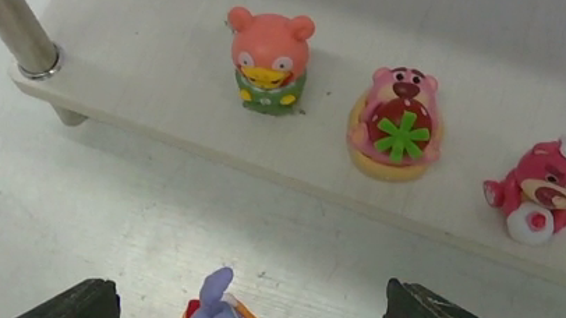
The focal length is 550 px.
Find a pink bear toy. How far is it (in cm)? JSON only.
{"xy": [272, 53], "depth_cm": 27.7}
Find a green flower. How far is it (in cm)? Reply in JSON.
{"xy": [402, 137], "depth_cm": 26.2}
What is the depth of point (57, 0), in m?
0.376
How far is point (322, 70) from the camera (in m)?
0.339
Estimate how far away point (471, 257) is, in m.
0.355
